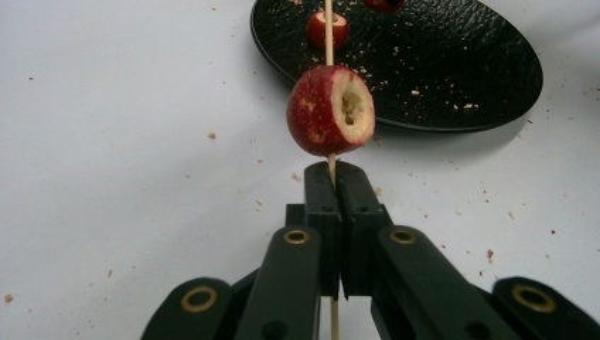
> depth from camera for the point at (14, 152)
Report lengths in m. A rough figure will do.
Its depth is about 0.16 m.
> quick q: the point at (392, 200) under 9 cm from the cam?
No.
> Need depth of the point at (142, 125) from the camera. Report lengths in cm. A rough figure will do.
Roughly 17 cm.
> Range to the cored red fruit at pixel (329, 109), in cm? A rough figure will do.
8 cm or so.
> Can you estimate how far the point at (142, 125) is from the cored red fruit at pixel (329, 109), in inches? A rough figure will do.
approx 5 in
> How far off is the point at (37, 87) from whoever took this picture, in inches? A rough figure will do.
Approximately 7 in.
